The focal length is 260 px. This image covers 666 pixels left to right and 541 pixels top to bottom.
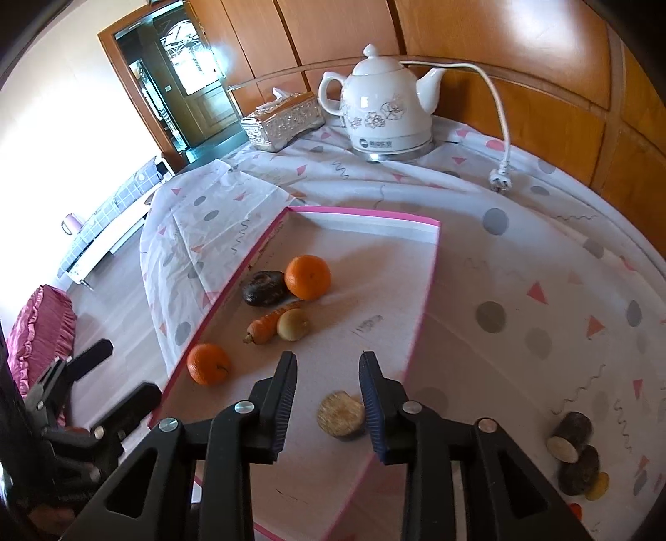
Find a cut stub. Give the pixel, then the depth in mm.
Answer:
(341, 415), 155 mm

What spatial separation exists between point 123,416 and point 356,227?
272 mm

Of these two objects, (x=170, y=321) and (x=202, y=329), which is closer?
(x=202, y=329)

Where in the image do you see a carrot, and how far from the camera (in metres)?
(267, 327), 0.220 metres

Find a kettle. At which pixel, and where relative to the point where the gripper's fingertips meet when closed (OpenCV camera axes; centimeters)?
(383,104), offset (7.9, -30.4, 16.2)

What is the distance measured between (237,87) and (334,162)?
3.560ft

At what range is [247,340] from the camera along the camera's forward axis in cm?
23.4

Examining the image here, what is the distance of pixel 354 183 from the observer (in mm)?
328

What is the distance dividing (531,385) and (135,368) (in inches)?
55.99

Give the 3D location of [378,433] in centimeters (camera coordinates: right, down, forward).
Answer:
(1.7, 4.6, 7.2)

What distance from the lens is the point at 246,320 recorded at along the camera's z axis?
25.2cm

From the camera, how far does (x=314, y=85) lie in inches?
22.58

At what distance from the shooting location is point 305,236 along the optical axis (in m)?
0.301

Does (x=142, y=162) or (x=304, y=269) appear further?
(x=142, y=162)

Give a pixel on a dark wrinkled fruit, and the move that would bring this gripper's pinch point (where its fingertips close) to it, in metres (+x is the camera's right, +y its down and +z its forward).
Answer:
(264, 288), offset (-0.058, -0.038, 0.100)

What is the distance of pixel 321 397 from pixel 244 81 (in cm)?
127.0

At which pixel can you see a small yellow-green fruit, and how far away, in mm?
(294, 325), 210 mm

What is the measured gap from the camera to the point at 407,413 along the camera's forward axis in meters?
0.073

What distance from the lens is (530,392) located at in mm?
145

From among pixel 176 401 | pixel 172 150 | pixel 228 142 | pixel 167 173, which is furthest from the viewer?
pixel 172 150

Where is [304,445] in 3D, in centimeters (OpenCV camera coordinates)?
(-1.8, 11.8, 16.9)

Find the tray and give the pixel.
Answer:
(428, 266)

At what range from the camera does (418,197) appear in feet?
0.918
